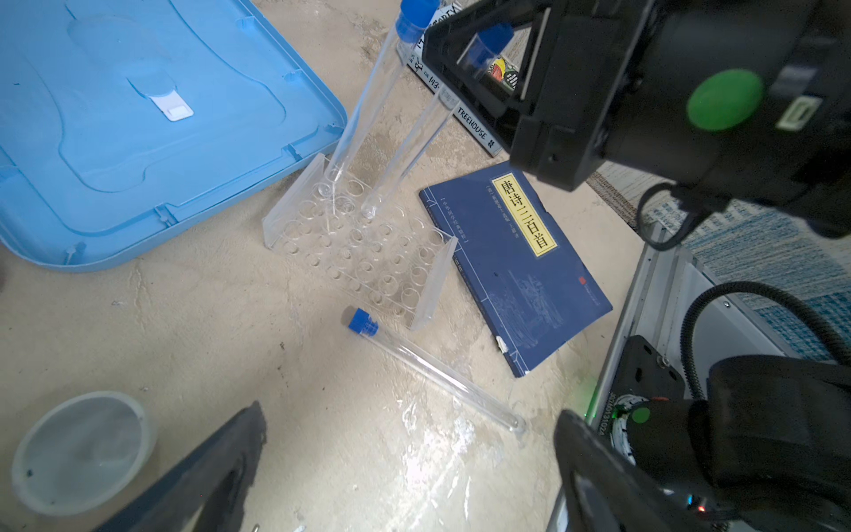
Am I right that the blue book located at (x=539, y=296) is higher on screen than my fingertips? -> Yep.
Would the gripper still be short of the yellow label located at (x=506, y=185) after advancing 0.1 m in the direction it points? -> Yep.
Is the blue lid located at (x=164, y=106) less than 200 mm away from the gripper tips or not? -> Nope.
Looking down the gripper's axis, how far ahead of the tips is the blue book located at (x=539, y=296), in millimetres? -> 180 mm.
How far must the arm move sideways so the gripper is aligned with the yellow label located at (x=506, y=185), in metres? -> Right 0.113 m.
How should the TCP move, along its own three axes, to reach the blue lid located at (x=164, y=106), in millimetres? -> Left 193 mm, up 82 mm, forward 206 mm.
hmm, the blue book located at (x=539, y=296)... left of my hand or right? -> Right.
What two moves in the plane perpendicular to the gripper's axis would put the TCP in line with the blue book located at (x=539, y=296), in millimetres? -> Right 130 mm, down 74 mm.
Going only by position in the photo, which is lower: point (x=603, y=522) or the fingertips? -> Point (x=603, y=522).
